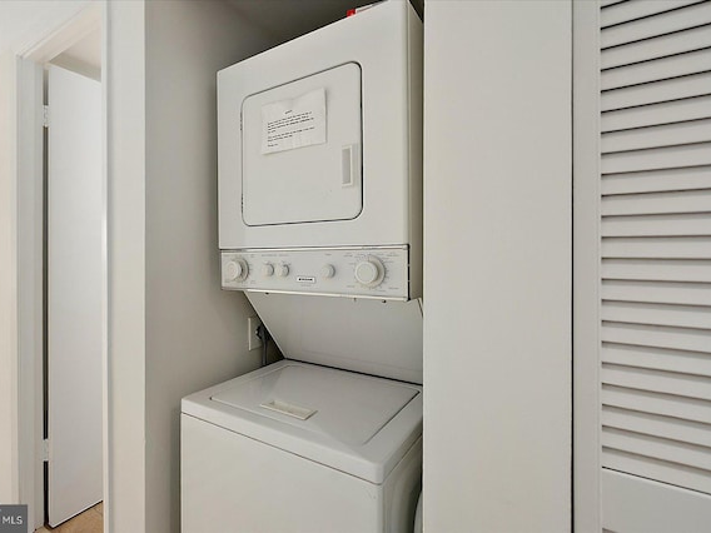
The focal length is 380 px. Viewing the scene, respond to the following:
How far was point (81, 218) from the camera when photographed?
2.25m

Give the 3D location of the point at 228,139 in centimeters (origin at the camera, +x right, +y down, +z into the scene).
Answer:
(-50, -50, 146)

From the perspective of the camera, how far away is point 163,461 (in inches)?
56.7

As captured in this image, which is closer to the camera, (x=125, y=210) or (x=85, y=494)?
(x=125, y=210)

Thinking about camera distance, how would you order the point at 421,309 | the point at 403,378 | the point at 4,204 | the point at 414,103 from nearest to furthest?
the point at 414,103 < the point at 421,309 < the point at 403,378 < the point at 4,204

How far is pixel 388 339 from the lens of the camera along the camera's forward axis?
154 centimetres

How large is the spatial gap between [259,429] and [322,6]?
1.77 m

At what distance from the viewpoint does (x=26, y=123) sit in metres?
2.02

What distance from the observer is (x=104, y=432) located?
58.9 inches

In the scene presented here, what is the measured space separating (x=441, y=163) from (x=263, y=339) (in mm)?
1384

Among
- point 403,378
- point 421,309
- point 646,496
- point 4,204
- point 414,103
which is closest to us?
point 646,496

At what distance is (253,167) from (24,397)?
6.31 feet

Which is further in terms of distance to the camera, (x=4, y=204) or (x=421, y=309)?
(x=4, y=204)

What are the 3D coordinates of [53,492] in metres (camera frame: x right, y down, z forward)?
(-1.76, 1.31, 2.13)

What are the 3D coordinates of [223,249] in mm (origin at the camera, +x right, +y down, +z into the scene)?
(-536, -68, 1510)

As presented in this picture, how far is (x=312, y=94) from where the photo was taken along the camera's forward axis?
123 cm

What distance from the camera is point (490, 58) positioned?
2.55 feet

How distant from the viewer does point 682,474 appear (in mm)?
658

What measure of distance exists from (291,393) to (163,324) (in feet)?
1.82

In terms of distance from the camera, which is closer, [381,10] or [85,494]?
[381,10]

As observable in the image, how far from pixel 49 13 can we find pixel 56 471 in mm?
2475

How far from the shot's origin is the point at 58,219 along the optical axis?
2.15 meters

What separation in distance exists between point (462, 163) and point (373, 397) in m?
0.99
